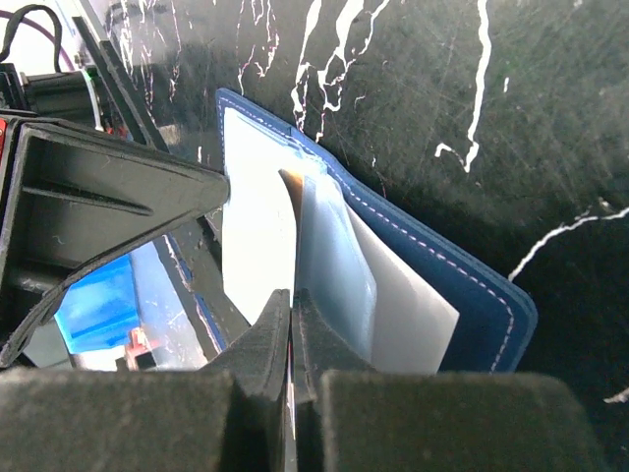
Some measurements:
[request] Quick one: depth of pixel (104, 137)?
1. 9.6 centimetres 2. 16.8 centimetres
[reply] 2.
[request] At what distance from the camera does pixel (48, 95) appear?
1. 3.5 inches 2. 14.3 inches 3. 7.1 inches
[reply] 2.
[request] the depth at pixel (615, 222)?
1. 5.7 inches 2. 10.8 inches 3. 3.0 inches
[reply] 3.
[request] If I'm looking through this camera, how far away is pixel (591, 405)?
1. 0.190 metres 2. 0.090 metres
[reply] 2.
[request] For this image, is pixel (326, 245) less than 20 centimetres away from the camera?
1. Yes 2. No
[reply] 1.
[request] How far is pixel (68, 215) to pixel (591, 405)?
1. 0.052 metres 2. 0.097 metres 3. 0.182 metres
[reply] 3.
